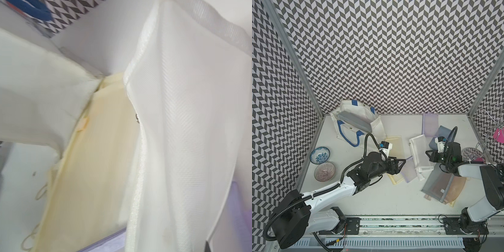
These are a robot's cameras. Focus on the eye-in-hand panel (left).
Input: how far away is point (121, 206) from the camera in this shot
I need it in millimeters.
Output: about 207mm
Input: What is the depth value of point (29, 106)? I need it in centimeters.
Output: about 33.1cm
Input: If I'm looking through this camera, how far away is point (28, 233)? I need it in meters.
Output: about 0.348m
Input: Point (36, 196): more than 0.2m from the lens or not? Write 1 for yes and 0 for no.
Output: 1
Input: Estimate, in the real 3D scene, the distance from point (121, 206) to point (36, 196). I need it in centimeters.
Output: about 21.5cm
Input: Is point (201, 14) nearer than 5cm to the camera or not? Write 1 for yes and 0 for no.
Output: 0
